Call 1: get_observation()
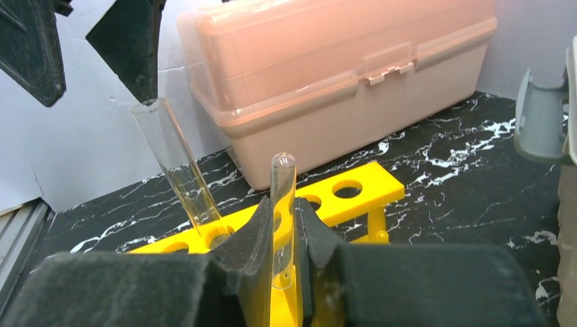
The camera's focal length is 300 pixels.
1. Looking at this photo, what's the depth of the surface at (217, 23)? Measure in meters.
0.278 meters
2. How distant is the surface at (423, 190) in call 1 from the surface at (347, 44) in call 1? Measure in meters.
0.183 meters
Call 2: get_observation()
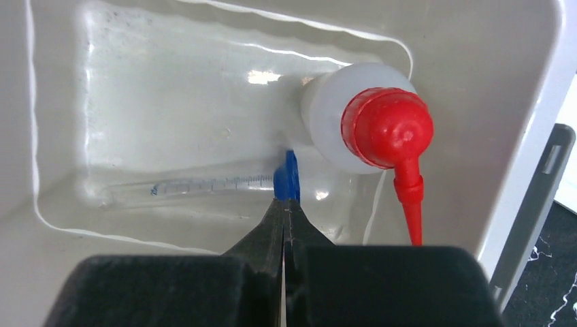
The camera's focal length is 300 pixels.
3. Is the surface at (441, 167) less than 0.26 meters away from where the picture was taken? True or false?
True
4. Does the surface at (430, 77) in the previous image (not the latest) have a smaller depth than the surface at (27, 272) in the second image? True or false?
False
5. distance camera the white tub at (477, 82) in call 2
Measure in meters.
0.138 meters
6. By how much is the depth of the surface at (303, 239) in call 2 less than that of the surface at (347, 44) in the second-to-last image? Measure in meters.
0.239 meters
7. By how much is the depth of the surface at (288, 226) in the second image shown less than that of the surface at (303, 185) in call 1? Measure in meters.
0.276 meters
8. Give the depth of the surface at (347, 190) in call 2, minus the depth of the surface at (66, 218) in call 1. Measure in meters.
-0.162 meters
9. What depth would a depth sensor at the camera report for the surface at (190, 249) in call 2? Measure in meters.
0.256 meters
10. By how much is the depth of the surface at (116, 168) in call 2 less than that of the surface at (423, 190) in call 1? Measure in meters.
0.071 meters
